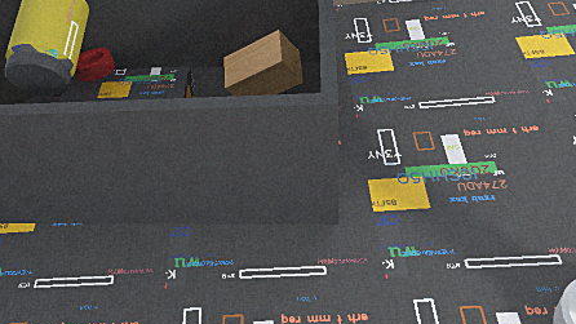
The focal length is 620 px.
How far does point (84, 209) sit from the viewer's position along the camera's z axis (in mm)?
635

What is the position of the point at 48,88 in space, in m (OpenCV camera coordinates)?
(-0.245, -0.075, 0.605)

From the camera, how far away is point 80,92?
737mm

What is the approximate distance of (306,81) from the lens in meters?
0.775

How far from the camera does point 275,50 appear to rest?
2.115ft

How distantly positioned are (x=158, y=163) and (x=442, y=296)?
283 millimetres

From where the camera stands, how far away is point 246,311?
58.2cm

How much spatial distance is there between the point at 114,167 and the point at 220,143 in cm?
11.2

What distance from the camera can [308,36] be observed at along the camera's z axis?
0.765 meters

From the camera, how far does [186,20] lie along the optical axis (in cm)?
74.6

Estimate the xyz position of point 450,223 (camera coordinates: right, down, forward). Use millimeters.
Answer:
(155, 59, 634)

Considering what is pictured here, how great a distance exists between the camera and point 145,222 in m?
0.650
